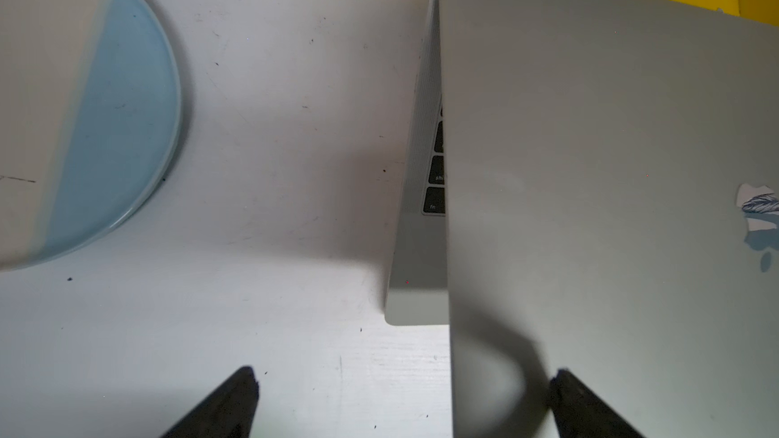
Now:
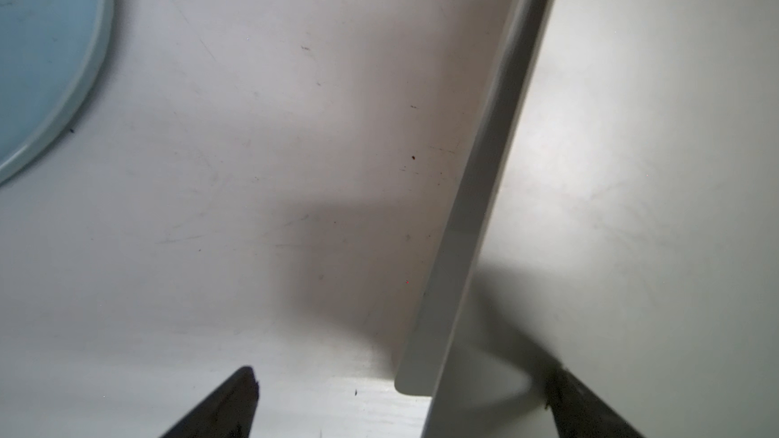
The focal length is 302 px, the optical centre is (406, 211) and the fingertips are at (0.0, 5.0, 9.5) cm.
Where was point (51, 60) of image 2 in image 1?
[151, 137]
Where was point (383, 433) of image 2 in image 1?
[382, 355]
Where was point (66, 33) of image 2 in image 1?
[157, 119]
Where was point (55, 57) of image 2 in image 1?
[153, 135]
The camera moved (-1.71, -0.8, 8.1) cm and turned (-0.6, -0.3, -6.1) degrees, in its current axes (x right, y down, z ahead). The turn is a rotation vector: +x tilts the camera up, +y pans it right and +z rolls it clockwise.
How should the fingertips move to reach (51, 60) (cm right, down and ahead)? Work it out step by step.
Same point in image 1: (151, 137)
Lens distortion: small
Corrected for the turn = (151, 137) rotated by (0.6, 0.3, 6.1) degrees = (162, 107)
Shift in x = 162 − 51 = 111 px
Pixels from centre = 162 − 406 = -244 px
Depth = (focal length × move right − pixels from centre × move ahead) ÷ shift = (302 × (-1.71) − (-244) × 8.1) ÷ 111 = (-516.42 − (-1976.4)) ÷ 111 = 1459.98 ÷ 111 = 13.2 cm
Right of the camera ≈ -15.6 cm
Down from the camera ≈ -6.2 cm
Offset = (right, down, depth) − fingertips = (-15.6, -6.2, 13.2) − (0.0, 5.0, 9.5) = (-15.6, -11.2, 3.7) cm
Between the fingers? no
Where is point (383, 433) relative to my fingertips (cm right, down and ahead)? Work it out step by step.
Same point in image 1: (382, 355)
Lens distortion: small
Corrected for the turn = (382, 355) rotated by (0.6, 0.3, 6.1) degrees = (369, 348)
Shift in y = 348 − 433 = -85 px
Pixels from centre = 348 − 211 = 137 px
Depth = (focal length × move down − pixels from centre × move ahead) ÷ shift = (302 × (-0.8) − 137 × 8.1) ÷ (-85) = (-241.6 − 1109.7) ÷ (-85) = -1351.3 ÷ (-85) = 15.9 cm
Right of the camera ≈ -1.2 cm
Down from the camera ≈ 10.9 cm
Offset = (right, down, depth) − fingertips = (-1.2, 10.9, 15.9) − (0.0, 5.0, 9.5) = (-1.2, 5.9, 6.4) cm
Between the fingers? no
